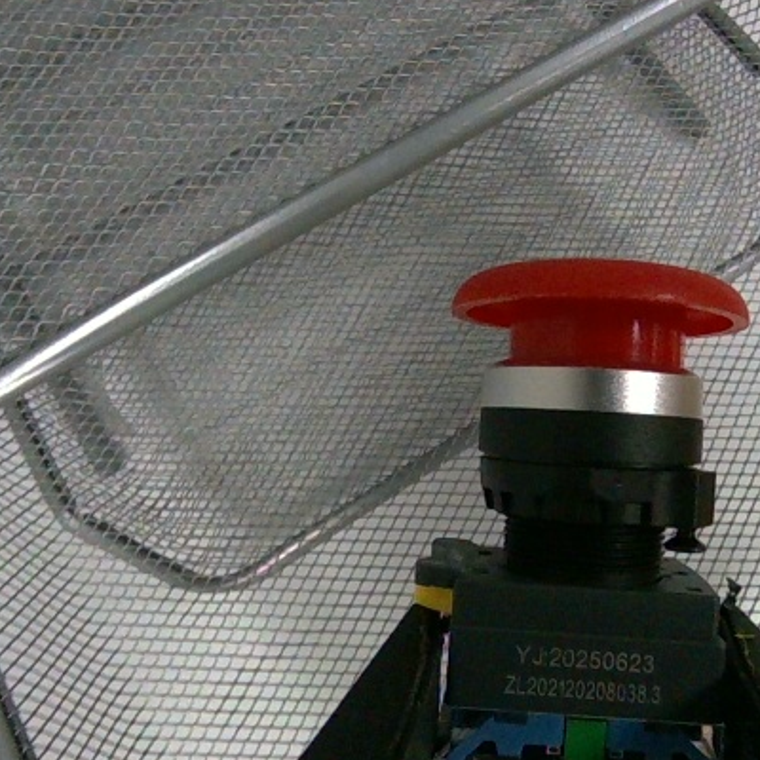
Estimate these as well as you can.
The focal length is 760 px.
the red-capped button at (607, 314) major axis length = 3.5 centimetres
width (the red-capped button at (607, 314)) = 1.2 centimetres
